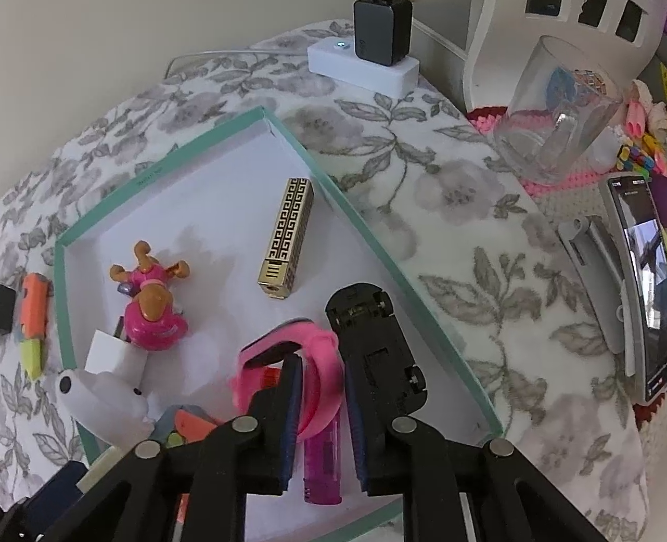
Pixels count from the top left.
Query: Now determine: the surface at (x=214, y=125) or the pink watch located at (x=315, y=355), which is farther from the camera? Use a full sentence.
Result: In this photo, of the surface at (x=214, y=125) and the pink watch located at (x=315, y=355), the more distant one is the surface at (x=214, y=125).
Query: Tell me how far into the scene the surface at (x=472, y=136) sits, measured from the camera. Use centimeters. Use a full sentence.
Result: The distance between the lens and the surface at (x=472, y=136) is 25 cm.
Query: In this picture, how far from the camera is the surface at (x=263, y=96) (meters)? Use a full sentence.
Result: From where the picture was taken, the surface at (x=263, y=96) is about 0.29 m away.
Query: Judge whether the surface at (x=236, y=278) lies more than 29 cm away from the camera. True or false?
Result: False
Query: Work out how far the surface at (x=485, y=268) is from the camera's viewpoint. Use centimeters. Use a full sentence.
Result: Measured from the camera, the surface at (x=485, y=268) is 20 cm away.
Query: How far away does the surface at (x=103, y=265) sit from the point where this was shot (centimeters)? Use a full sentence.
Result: The depth of the surface at (x=103, y=265) is 22 cm.
